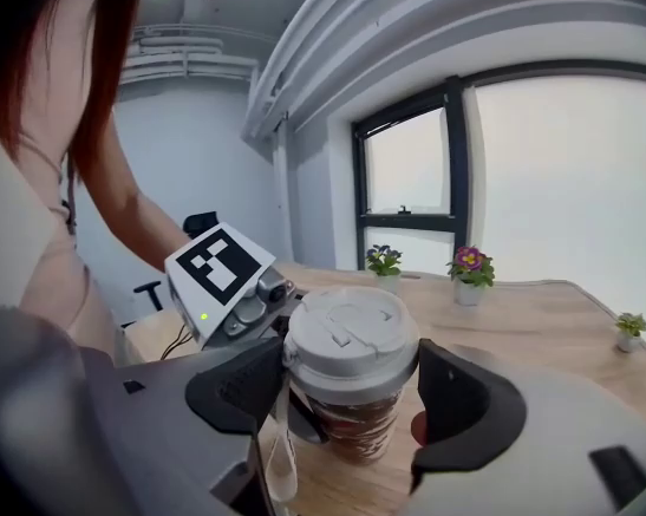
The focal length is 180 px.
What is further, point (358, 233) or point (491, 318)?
point (358, 233)

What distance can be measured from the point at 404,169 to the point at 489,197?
2.071 ft

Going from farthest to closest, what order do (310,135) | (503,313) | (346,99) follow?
(310,135)
(346,99)
(503,313)

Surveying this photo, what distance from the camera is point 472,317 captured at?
32.7cm

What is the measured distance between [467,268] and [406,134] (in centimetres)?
117.5

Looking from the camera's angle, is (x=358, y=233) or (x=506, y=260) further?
(x=358, y=233)

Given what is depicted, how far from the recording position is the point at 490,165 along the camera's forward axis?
661mm

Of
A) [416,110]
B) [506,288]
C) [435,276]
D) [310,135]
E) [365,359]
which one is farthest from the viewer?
[310,135]

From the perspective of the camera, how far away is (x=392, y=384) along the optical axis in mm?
80

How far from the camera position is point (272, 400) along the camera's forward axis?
2.94 inches

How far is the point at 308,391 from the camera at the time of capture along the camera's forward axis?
9.2 cm

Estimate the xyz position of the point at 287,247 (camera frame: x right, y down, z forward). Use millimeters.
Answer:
(-409, -122, 2054)

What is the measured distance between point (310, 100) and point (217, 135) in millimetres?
1164

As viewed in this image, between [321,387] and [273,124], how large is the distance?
2.219 metres

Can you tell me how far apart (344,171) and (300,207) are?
2.413ft

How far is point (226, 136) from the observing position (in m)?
1.757

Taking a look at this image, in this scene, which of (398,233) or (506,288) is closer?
(506,288)

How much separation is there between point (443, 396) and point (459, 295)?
0.445 meters

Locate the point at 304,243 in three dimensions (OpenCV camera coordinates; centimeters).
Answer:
(-22.7, -16.9, 212.9)

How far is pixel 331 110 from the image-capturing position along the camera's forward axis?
3.980ft

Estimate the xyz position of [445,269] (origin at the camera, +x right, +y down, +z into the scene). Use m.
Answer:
(0.822, 0.084, 1.026)

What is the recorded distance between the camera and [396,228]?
1.319 metres

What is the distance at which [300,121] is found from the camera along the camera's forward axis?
1.645 meters
